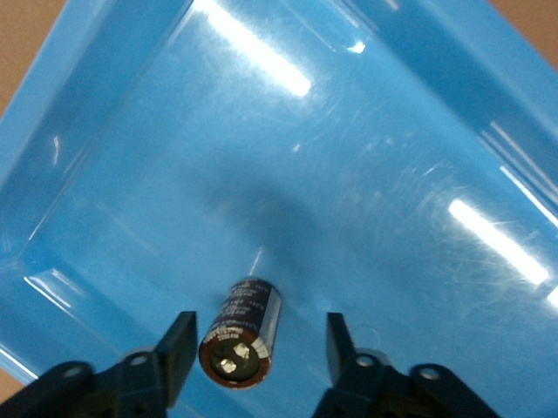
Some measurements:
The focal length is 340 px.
[request] Give the depth of pixel (393, 112) relative to the camera. Give it in centimeters.
[reply] 15.0
[request] Give the depth of the capacitor at (245, 333) relative to the camera. Give it in centimeters.
[reply] 13.6
[request] Give the depth of the blue tray at (392, 174) relative to the camera. Give it in centimeters.
[reply] 15.7
[request] Give the depth of pixel (343, 263) relative to the camera. Give it in centimeters.
[reply] 17.1
[request] Give the depth of pixel (248, 266) relative to the camera. Give it in centimeters.
[reply] 17.6
[request] Give the depth of pixel (309, 305) relative to the camera. Give it in centimeters.
[reply] 17.9
